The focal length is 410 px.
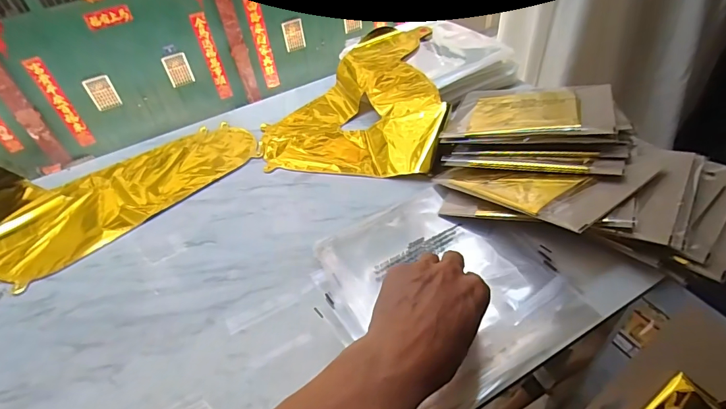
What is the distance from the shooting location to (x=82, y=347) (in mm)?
403

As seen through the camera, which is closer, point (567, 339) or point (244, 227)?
point (567, 339)

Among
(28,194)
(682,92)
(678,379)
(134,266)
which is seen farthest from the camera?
(682,92)

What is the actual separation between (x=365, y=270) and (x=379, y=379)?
0.189m

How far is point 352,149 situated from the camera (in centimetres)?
59.9

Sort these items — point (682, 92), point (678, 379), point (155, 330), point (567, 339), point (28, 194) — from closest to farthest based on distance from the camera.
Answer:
point (678, 379) < point (567, 339) < point (155, 330) < point (28, 194) < point (682, 92)

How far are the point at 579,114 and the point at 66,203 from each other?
2.272ft

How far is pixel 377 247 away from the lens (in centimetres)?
46.8

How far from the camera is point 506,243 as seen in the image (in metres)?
0.444

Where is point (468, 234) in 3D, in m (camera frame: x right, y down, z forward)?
(0.120, 0.034, 0.464)

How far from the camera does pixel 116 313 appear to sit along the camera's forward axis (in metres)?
0.432

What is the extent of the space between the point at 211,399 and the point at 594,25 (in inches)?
35.05

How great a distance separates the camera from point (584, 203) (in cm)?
41.1

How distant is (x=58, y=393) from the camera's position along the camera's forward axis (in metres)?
0.372

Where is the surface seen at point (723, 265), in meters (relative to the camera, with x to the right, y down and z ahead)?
(0.339, 0.057, 0.383)

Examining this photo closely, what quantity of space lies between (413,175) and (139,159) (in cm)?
42.5

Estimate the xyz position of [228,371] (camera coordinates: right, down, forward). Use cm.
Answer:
(-12.3, 15.3, 37.5)

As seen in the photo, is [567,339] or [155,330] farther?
[155,330]

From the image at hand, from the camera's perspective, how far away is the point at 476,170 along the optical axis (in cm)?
50.8

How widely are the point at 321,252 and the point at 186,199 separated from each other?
222mm

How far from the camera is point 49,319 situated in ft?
1.432

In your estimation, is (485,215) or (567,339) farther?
(485,215)

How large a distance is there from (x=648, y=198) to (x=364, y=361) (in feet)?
1.123
